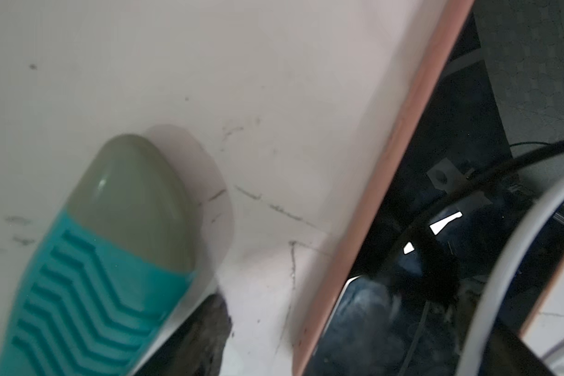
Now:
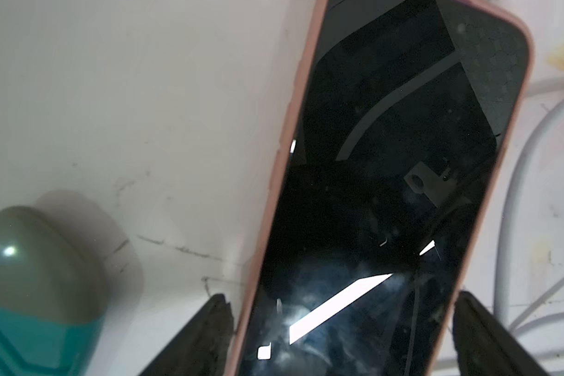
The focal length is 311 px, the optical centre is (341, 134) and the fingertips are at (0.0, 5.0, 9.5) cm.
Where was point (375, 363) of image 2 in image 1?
[450, 355]
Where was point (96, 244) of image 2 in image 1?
[193, 189]
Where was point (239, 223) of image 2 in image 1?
[335, 191]
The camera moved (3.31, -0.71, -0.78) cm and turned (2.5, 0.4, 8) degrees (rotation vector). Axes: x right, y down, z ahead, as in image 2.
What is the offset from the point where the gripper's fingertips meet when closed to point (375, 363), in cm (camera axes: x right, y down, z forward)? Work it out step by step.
In image 1: (450, 355)
Lens distortion: small
Corrected for the turn = (450, 355) rotated by (-2.5, -0.4, -8) degrees = (482, 357)
Parallax in x = 482 − 375 = 107 px
Pixels from centre = 482 − 341 = 141 px
Depth = (focal length × move right − pixels from centre × move ahead) ÷ parallax = (311 × 3.31 − 141 × (-0.78)) ÷ 107 = (1029.41 − (-109.98)) ÷ 107 = 1139.39 ÷ 107 = 10.6 cm
Right of the camera ≈ 1.2 cm
Down from the camera ≈ 7.3 cm
Offset = (right, down, depth) − fingertips = (1.2, 7.3, 10.6) − (0.0, 5.0, 9.5) = (1.2, 2.3, 1.1) cm
Is that point where the fingertips would close? no
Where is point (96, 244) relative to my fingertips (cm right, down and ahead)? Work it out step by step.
In image 1: (193, 189)
Lens distortion: small
Corrected for the turn = (193, 189) rotated by (-2.5, -0.4, -8) degrees = (199, 224)
Parallax in x = 199 − 96 = 103 px
Pixels from centre = 199 − 341 = -142 px
Depth = (focal length × move right − pixels from centre × move ahead) ÷ parallax = (311 × 3.31 − (-142) × (-0.78)) ÷ 103 = (1029.41 − 110.76) ÷ 103 = 918.65 ÷ 103 = 8.9 cm
Right of the camera ≈ -7.1 cm
Down from the camera ≈ 3.0 cm
Offset = (right, down, depth) − fingertips = (-7.1, 3.0, 8.9) − (0.0, 5.0, 9.5) = (-7.1, -2.0, -0.6) cm
Is that point where the fingertips would close? no
